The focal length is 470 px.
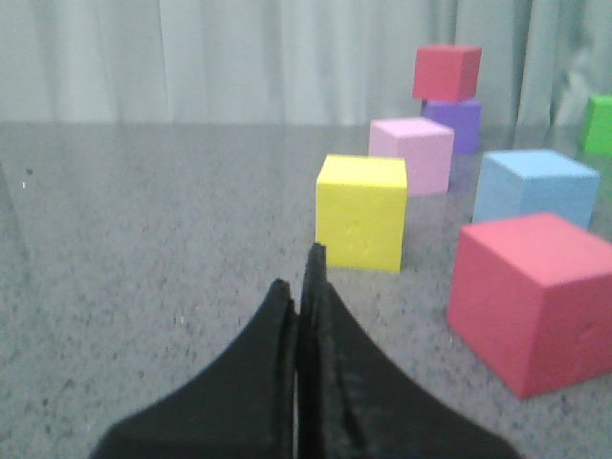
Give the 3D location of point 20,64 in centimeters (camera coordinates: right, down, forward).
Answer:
(-44.0, -22.1, 72.6)

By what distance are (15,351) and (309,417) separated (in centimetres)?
22.1

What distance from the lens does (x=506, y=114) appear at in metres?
0.744

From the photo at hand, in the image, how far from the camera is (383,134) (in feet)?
1.501

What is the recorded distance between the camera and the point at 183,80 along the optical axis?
2.393 ft

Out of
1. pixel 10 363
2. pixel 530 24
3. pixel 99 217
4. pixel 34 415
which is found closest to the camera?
pixel 34 415

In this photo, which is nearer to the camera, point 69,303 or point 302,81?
point 69,303

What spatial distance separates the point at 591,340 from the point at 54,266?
1.078 ft

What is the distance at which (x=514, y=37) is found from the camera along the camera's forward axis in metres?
0.699

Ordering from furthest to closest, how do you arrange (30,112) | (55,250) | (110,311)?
(30,112)
(55,250)
(110,311)

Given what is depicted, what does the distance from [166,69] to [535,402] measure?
671mm

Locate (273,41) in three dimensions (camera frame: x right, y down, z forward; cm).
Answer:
(-4.9, -25.1, 70.8)

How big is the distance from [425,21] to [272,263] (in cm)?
52.0

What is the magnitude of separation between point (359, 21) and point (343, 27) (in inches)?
0.93

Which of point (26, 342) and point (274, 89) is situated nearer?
point (26, 342)

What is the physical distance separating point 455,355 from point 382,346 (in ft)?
0.123

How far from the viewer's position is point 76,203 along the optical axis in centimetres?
44.0

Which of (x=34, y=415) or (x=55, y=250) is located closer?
(x=34, y=415)

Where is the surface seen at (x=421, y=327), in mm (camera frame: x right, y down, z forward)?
(65, 68, 267)

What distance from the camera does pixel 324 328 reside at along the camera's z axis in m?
0.094

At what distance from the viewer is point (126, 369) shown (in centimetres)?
23.4

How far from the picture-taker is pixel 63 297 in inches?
11.58

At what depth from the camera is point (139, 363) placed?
23.8 centimetres
